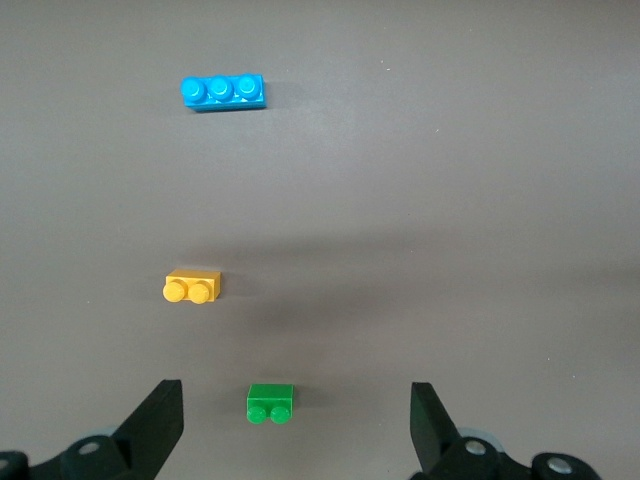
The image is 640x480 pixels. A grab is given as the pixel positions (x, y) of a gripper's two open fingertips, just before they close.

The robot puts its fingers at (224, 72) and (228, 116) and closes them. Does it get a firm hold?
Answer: Yes

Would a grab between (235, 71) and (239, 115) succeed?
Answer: Yes

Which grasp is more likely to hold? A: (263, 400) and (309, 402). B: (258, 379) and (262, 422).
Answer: B

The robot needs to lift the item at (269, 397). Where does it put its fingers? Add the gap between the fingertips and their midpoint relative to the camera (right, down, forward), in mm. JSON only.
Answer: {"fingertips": [[263, 377], [266, 423]], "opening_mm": 74, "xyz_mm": [-83, 225, 555]}

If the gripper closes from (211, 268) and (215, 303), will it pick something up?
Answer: Yes

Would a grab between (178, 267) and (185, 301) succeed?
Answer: Yes

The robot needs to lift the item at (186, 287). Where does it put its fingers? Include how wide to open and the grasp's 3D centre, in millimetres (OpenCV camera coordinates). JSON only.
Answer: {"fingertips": [[192, 311], [193, 257]], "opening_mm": 74, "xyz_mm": [-172, 54, 512]}

